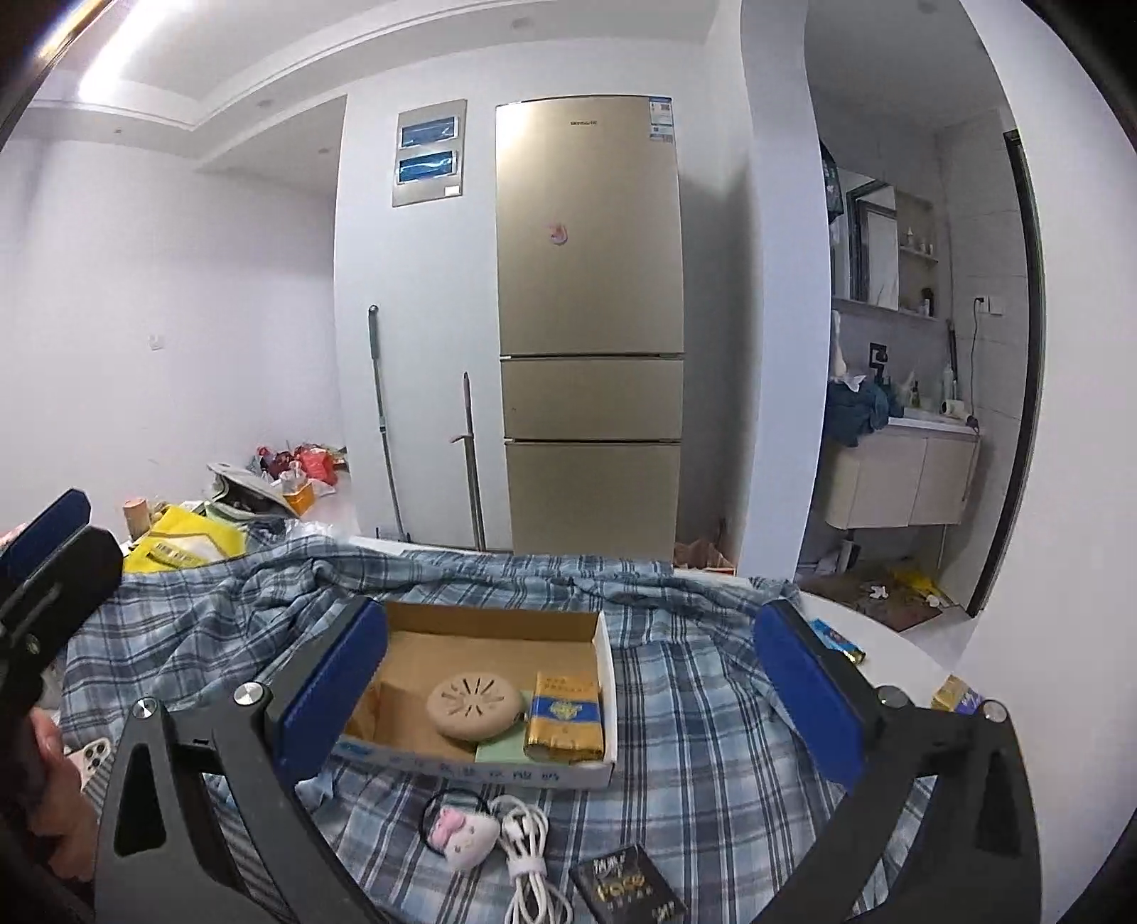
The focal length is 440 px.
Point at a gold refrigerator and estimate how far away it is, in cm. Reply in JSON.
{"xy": [590, 245], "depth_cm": 108.5}
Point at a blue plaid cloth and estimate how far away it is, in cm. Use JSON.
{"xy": [716, 787], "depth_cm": 24.8}
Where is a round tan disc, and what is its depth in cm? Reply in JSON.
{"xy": [475, 704], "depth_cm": 31.7}
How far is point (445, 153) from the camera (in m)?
1.43
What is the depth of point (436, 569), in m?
0.53
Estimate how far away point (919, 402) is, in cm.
148.9
